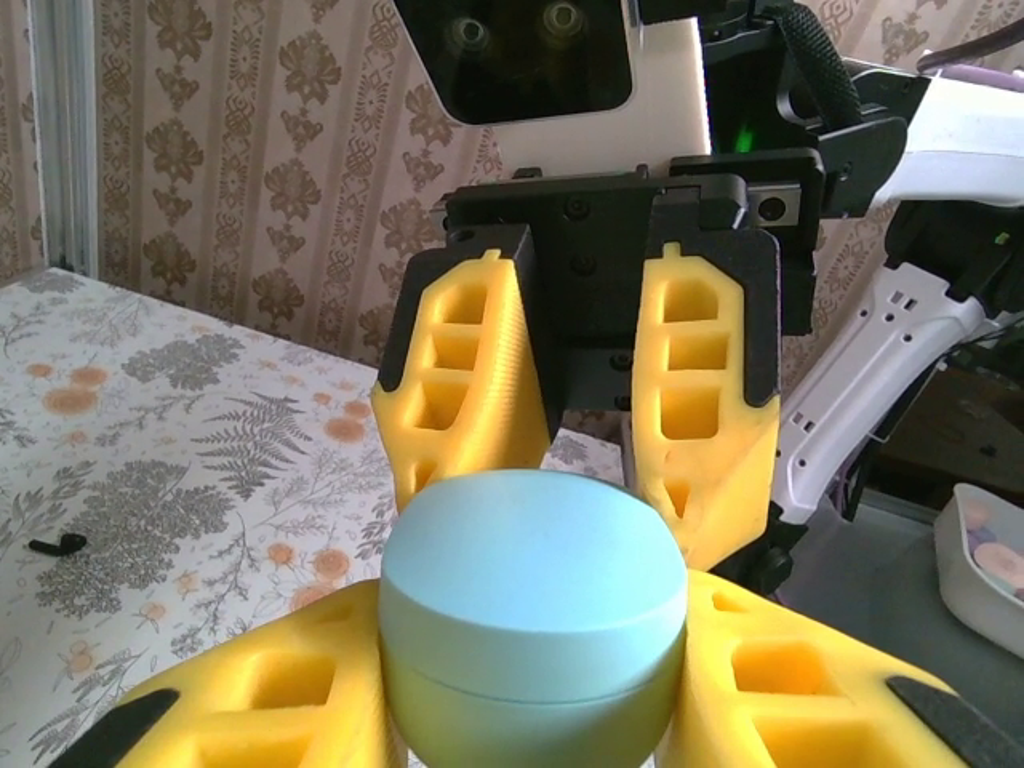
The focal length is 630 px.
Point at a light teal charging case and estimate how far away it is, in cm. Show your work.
Position in the image: (535, 584)
Endpoints: (380, 619), (684, 619)
Span in pixels = 684 - 380 = 304 px
True span ≈ 3.4 cm
Distance from the camera = focal length · true span / span in pixels = 630 · 3.4 / 304 = 7.0 cm
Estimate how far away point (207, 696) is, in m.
0.061
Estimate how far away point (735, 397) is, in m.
0.106
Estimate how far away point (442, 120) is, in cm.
67.3
